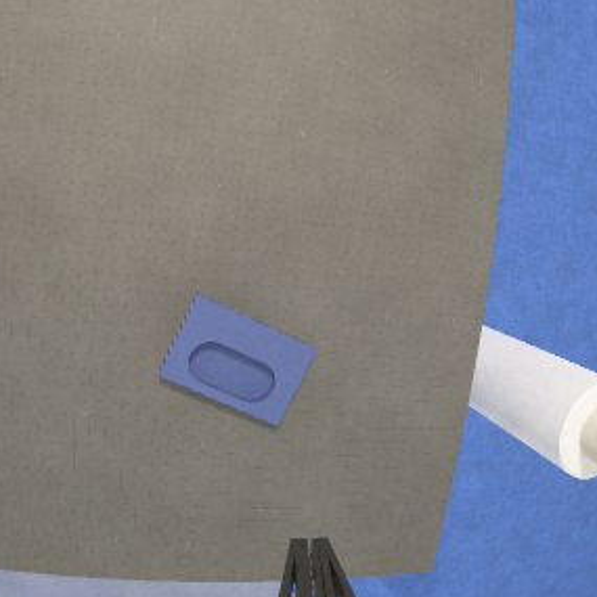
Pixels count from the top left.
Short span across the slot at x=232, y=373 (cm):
2.9
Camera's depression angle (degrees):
74
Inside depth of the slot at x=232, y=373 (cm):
1.0
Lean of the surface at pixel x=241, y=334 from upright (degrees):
90
